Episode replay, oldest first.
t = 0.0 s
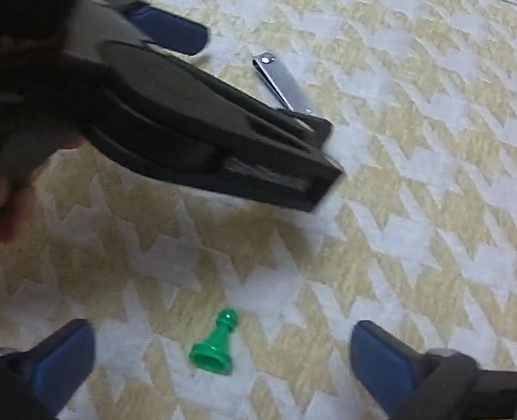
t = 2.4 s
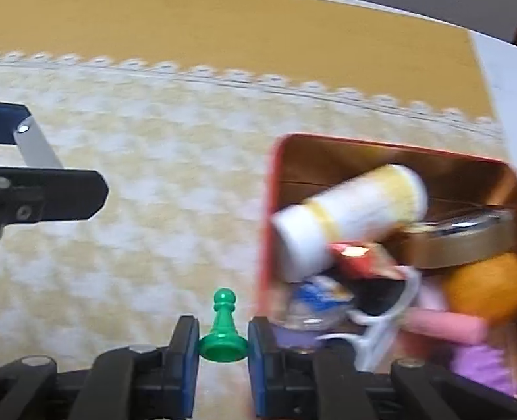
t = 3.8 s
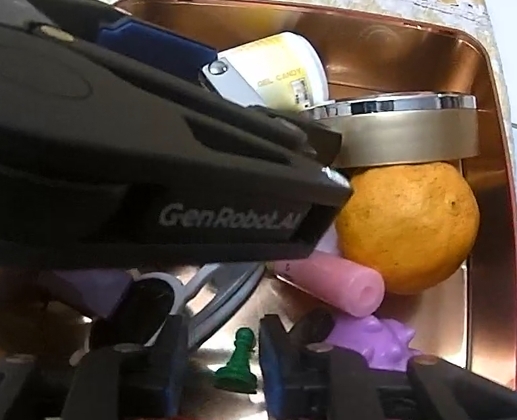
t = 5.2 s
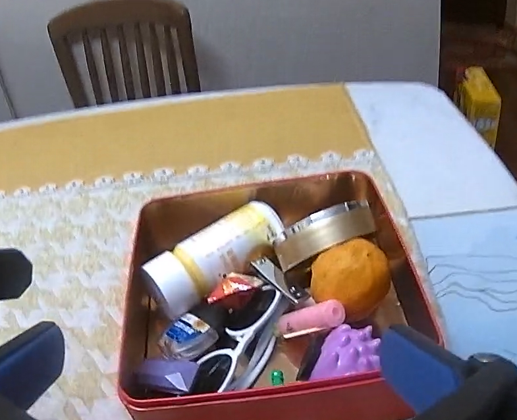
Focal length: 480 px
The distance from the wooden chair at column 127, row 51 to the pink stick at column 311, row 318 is 43.5 inches.
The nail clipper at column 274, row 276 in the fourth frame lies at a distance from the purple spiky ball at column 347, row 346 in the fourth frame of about 3.5 inches.
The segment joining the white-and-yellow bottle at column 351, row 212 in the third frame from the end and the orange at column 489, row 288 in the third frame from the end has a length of 3.8 inches.
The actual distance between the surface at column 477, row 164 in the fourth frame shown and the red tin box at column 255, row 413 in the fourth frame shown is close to 13.9 inches.
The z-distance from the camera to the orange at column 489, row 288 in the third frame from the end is 10.1 inches.
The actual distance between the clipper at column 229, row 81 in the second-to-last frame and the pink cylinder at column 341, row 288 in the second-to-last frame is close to 3.3 inches.
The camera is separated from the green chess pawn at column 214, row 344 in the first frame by 7.1 inches.
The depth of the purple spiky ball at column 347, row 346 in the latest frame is 10.2 inches.
